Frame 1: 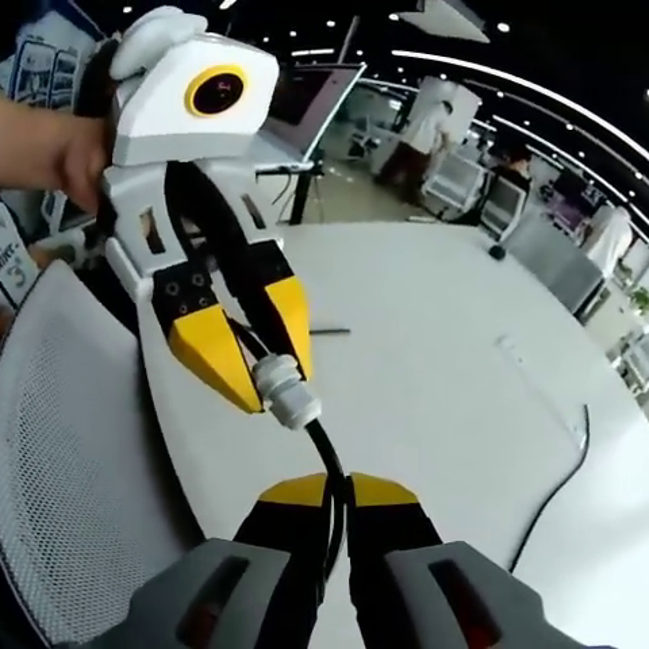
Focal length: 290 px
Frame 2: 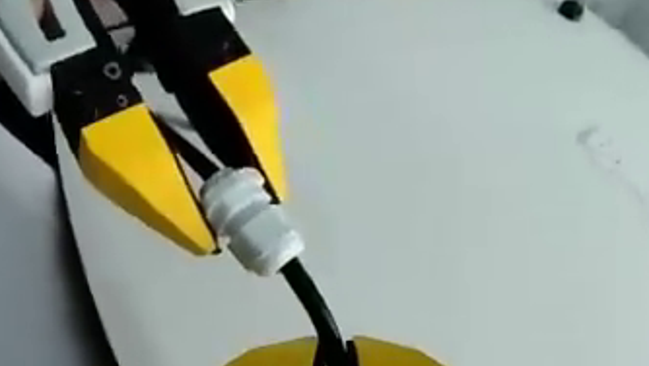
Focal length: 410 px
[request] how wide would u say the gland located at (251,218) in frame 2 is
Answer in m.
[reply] Roughly 0.019 meters.
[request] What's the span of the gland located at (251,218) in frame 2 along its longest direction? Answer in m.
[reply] Roughly 0.033 meters.
